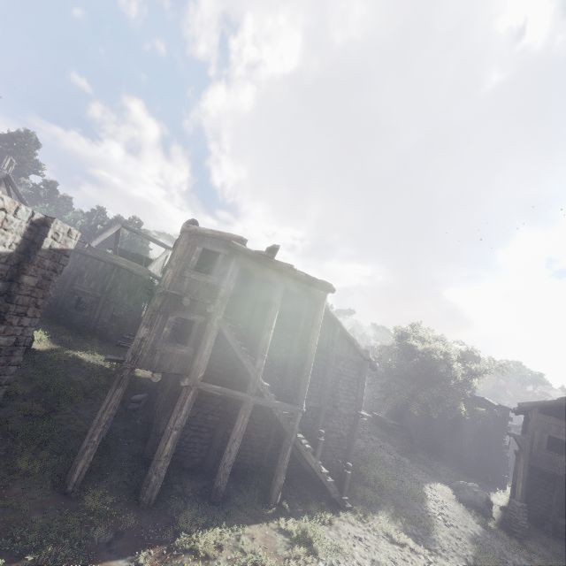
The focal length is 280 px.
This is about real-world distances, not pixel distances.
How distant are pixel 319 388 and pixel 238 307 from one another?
622 centimetres

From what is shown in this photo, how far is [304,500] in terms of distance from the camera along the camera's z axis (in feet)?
40.1

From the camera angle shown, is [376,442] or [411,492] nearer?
[411,492]

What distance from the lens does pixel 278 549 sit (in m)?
8.99

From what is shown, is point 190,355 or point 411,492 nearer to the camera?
point 190,355

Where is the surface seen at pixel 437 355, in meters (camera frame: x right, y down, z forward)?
(12.58, 5.95, 23.08)

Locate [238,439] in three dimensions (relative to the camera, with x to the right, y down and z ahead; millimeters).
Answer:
(-1699, 5938, 10766)

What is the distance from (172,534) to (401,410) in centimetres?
3206

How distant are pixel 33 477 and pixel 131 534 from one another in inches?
142

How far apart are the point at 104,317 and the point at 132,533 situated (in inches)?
655

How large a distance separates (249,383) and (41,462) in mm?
7193

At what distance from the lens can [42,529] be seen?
7.33 meters

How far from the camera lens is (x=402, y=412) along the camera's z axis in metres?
34.0

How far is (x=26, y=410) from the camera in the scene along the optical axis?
1130 centimetres

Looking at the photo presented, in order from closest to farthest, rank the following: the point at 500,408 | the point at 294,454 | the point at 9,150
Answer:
1. the point at 294,454
2. the point at 500,408
3. the point at 9,150

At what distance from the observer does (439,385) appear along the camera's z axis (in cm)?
2386

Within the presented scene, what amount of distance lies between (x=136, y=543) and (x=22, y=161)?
2395 inches

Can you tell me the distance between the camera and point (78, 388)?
1452 centimetres

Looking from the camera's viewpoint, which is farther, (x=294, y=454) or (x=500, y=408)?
(x=500, y=408)

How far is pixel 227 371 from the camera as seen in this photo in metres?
13.1

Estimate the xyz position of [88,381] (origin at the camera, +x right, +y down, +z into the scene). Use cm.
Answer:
(-1058, 537, 1542)

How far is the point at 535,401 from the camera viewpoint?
60.2ft

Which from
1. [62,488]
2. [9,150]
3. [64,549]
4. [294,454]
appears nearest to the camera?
[64,549]
